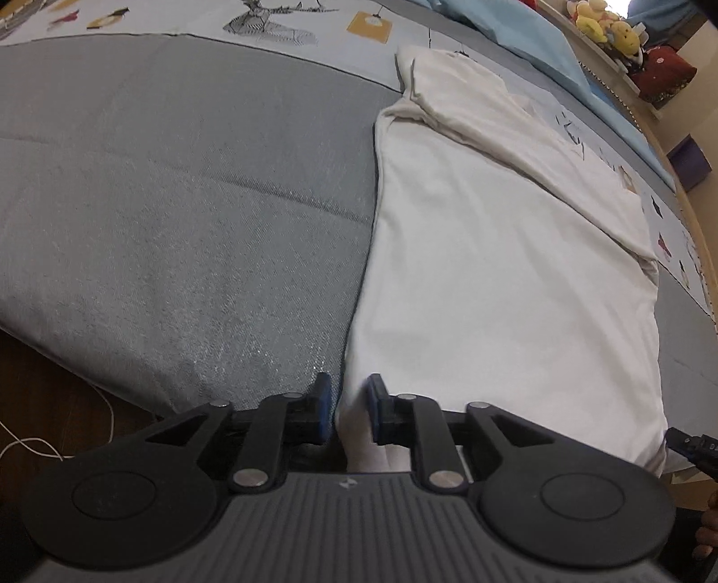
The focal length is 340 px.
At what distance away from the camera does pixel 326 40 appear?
1.085ft

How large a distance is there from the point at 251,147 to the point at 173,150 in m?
0.06

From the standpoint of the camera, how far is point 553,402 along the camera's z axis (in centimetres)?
22.8

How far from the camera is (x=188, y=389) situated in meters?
0.16

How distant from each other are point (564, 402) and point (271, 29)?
1.712 ft

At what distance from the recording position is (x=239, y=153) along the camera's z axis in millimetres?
228

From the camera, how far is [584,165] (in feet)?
1.28

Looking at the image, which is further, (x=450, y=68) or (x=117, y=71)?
(x=450, y=68)

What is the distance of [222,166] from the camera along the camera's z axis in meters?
0.22

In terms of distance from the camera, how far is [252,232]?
0.21 metres

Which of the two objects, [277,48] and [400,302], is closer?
[400,302]

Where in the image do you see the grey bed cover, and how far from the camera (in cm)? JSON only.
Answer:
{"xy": [179, 202], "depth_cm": 19.8}

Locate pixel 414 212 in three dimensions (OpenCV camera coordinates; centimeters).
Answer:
(4.8, -6.7, 24.7)

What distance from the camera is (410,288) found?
0.22 meters

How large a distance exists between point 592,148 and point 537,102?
0.15m

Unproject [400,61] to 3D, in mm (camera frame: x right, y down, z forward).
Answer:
(63, -306, 345)

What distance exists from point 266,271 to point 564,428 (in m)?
0.26

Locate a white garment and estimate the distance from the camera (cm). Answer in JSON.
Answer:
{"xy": [502, 268], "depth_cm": 25.7}

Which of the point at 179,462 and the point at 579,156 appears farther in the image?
the point at 579,156
